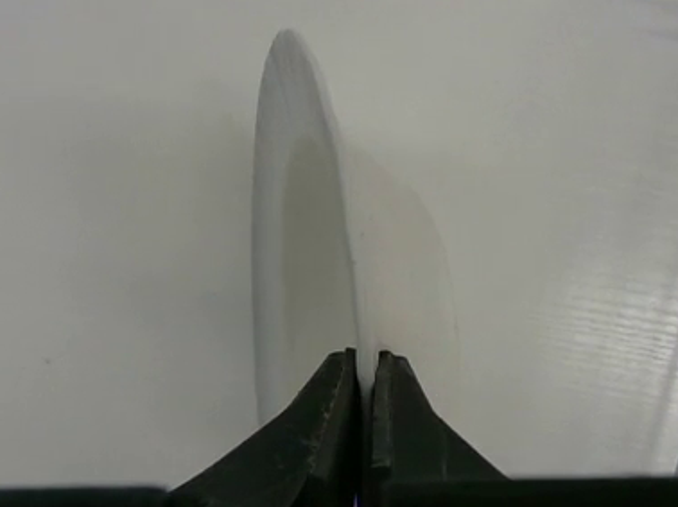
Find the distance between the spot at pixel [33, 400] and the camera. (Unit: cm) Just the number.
32.1

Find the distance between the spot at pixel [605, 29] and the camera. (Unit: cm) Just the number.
26.7

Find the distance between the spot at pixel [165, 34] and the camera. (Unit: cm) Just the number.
31.2

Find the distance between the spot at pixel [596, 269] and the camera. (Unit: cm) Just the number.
26.4

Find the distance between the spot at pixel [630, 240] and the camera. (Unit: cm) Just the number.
26.2

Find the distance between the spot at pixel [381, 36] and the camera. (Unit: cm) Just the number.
28.9

